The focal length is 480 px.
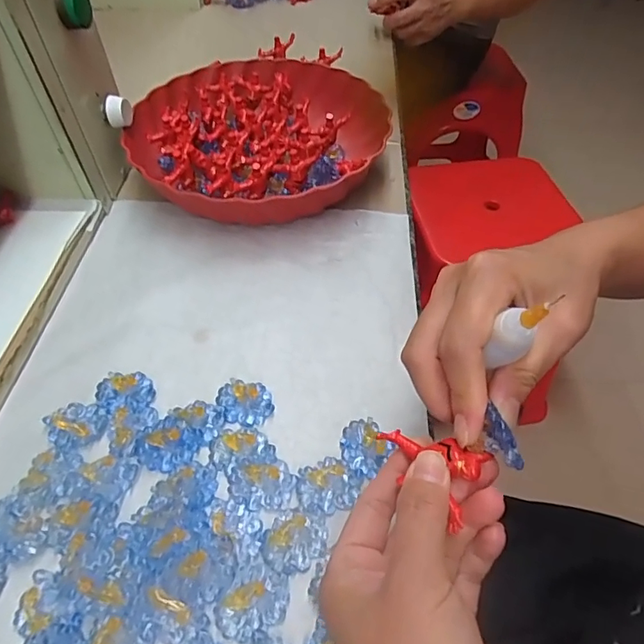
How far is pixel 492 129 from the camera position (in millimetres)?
1130

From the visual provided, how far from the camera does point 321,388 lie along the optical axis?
0.318 metres

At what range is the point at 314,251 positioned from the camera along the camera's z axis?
401 millimetres

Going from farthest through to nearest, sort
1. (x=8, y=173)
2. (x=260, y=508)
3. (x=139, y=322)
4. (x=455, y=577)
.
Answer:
1. (x=8, y=173)
2. (x=139, y=322)
3. (x=260, y=508)
4. (x=455, y=577)

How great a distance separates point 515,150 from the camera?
117.9 centimetres

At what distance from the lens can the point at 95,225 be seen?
1.347 ft

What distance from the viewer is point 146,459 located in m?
0.284

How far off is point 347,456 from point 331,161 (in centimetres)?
30.2

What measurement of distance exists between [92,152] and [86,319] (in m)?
0.151

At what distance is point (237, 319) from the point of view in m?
0.359

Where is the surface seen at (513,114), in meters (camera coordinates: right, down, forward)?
(0.431, -0.468, 1.083)

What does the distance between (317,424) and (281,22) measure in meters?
0.691

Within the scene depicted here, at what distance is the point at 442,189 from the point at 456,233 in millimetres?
83

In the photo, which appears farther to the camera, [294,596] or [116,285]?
[116,285]

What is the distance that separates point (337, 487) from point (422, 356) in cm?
10.8

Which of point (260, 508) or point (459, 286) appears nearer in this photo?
point (459, 286)

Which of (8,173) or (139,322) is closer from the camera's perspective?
(139,322)

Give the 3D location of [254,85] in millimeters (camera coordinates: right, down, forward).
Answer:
(-69, -242, 491)

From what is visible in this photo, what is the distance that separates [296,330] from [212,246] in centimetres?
11.6

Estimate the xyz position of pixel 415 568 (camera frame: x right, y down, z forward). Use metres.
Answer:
(0.031, 0.083, 0.162)

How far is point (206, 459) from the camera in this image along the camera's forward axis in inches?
11.44

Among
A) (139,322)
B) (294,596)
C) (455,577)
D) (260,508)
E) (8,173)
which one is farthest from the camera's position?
(8,173)

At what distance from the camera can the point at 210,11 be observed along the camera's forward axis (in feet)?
2.419
